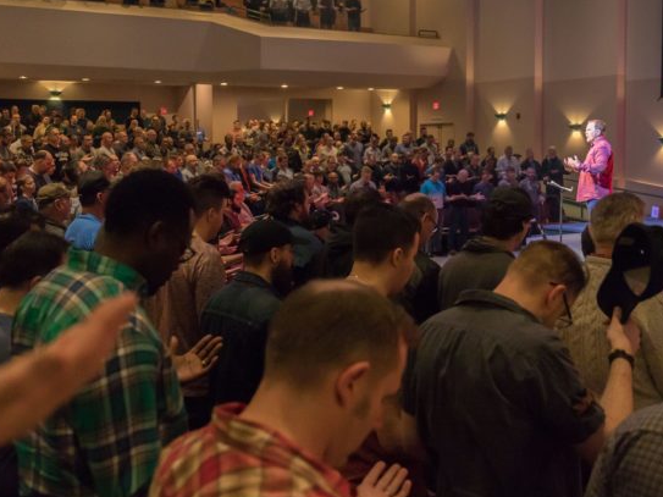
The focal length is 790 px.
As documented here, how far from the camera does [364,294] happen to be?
3.89ft

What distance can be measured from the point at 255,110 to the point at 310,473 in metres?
24.4

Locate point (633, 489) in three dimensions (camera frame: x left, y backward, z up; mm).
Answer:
(-576, -1534, -459)

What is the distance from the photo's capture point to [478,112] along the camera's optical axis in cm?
2093

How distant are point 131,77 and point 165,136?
281cm

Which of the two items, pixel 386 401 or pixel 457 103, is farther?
pixel 457 103

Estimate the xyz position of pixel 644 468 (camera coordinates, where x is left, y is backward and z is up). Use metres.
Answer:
(-0.59, -1.52, -0.41)

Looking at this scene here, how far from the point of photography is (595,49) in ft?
57.4

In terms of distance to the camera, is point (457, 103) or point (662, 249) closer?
point (662, 249)

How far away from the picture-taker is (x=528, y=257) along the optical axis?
2136mm

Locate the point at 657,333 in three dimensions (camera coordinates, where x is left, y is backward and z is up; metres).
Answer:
(-0.98, -2.39, -0.25)

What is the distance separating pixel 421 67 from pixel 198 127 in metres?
6.13

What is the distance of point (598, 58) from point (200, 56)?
9.09 metres

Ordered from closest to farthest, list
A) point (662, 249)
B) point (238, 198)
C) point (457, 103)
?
point (662, 249)
point (238, 198)
point (457, 103)

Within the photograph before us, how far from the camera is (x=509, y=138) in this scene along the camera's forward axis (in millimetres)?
20009

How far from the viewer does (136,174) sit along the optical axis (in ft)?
6.02

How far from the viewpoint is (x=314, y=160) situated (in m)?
13.9

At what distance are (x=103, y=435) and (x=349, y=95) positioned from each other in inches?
970

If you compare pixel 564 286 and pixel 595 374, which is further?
pixel 595 374

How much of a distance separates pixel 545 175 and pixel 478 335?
13.4 meters

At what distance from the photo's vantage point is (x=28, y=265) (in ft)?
7.16

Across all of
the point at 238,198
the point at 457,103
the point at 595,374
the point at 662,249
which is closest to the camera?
the point at 662,249

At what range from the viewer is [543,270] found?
6.85 feet
